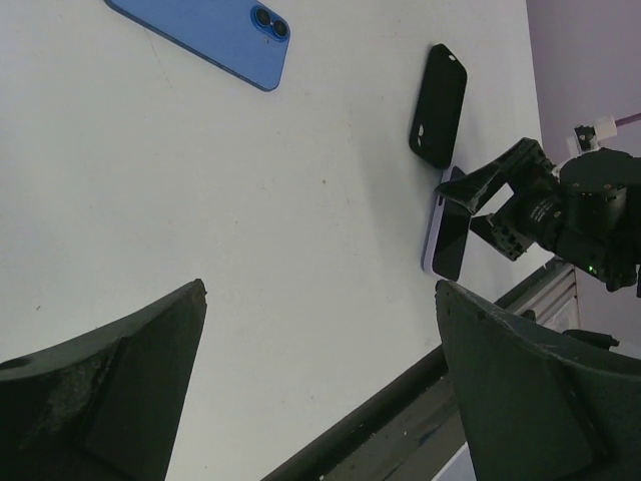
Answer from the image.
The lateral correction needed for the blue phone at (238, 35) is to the left.
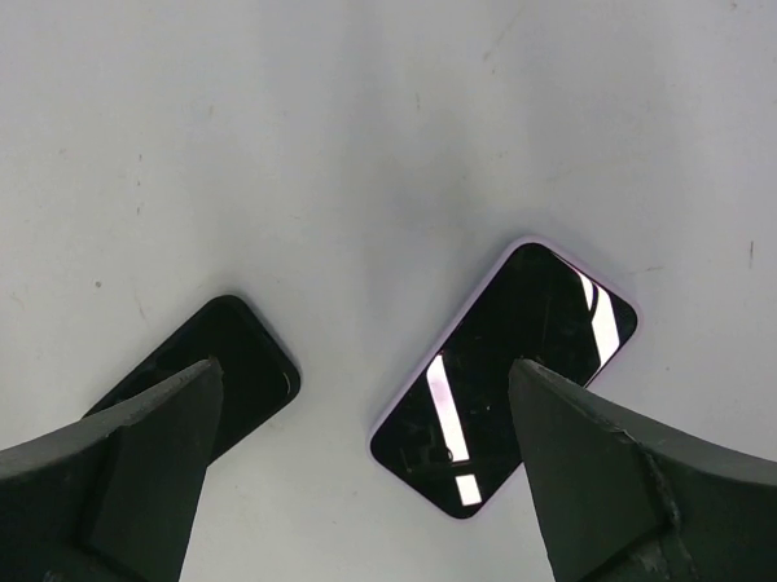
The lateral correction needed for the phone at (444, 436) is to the right.
